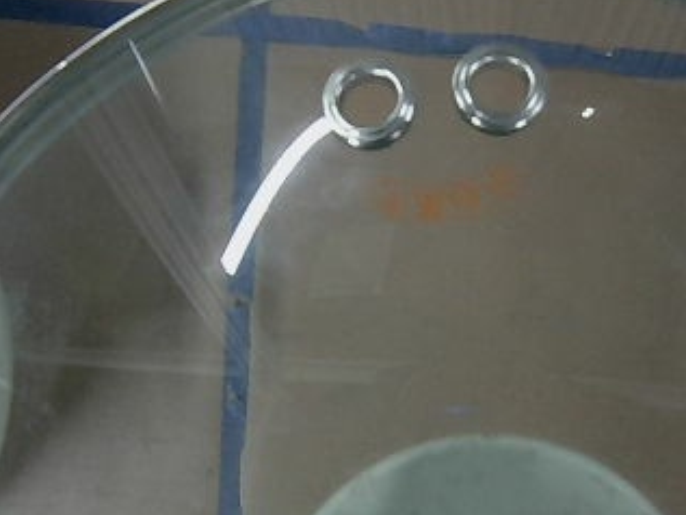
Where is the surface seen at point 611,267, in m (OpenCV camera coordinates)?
(0.093, 0.003, 0.341)

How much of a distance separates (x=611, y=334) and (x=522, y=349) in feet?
0.107

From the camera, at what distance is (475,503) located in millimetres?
153

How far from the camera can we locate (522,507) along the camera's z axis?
0.152 metres

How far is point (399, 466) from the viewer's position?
0.519ft

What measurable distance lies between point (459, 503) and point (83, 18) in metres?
0.279

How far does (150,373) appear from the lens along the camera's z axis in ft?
1.138

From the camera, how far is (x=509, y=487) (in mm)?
154

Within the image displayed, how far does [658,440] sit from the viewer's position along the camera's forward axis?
0.373 metres

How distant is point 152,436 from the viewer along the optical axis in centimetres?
36.5

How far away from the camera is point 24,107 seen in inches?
7.71

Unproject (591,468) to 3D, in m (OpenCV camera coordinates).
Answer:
(0.039, 0.033, 0.155)

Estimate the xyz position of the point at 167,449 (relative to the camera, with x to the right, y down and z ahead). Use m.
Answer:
(-0.064, 0.070, 0.371)

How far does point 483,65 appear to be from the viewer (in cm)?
26.6

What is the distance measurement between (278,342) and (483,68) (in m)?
0.138
